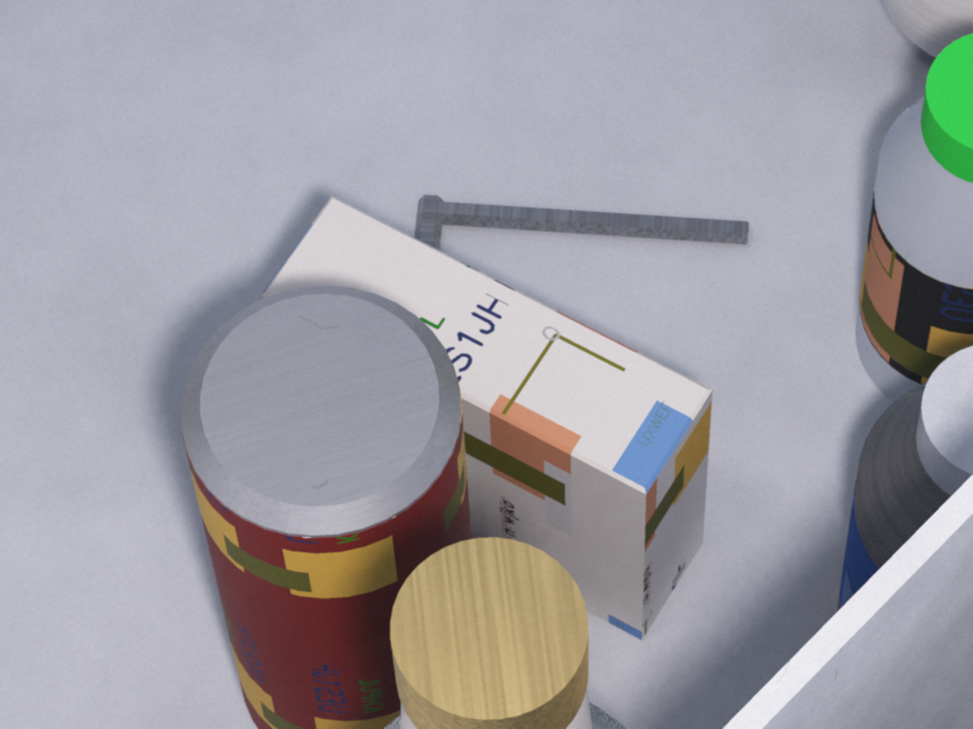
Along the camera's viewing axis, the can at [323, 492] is 65 cm out.
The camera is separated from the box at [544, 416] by 72 cm.
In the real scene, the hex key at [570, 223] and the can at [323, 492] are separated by 19 cm, point to point.
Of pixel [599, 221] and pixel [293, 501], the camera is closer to pixel [293, 501].
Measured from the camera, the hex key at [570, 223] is 82 cm away.
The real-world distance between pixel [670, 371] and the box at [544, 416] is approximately 3 cm.
